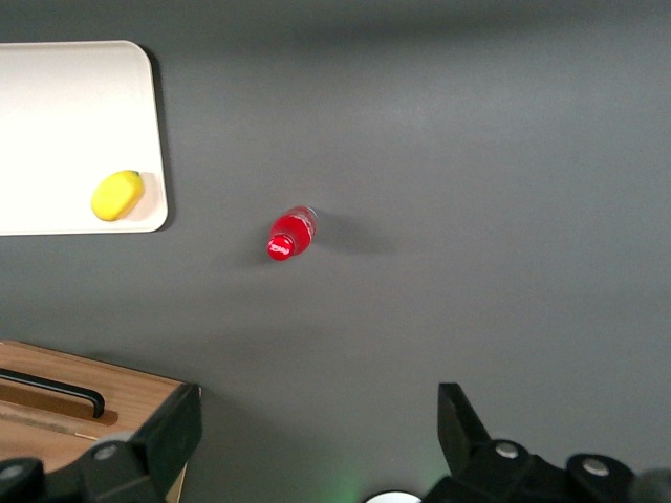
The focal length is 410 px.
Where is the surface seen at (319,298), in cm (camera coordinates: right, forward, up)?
(-3.3, 63.9, -7.3)

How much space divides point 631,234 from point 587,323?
0.15m

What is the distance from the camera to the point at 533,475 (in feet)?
0.29

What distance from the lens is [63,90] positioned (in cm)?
57.3

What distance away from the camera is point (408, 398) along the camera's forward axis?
677 millimetres

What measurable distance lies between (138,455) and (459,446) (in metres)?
0.09

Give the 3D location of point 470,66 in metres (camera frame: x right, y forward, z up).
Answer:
(0.182, 0.564, 0.261)

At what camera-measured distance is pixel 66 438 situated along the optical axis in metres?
0.51

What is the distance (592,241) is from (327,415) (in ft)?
1.67

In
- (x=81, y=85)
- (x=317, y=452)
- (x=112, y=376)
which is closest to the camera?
(x=81, y=85)

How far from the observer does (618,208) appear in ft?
1.99

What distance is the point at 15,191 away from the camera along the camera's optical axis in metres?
0.60

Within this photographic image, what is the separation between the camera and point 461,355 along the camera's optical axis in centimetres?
66.0

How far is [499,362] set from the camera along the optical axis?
2.170 feet

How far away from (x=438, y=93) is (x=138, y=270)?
52.6 cm

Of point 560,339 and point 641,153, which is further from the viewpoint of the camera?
point 560,339

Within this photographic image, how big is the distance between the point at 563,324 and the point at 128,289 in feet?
2.29

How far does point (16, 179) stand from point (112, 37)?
0.26 m

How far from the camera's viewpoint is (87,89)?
572 mm

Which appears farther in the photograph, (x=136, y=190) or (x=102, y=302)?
(x=102, y=302)

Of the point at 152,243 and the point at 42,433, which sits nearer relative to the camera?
the point at 42,433

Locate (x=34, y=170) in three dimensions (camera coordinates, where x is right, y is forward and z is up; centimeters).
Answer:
(-45.8, 59.8, 12.2)

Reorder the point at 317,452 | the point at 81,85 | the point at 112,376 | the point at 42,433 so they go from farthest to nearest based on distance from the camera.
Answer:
the point at 317,452 → the point at 112,376 → the point at 81,85 → the point at 42,433
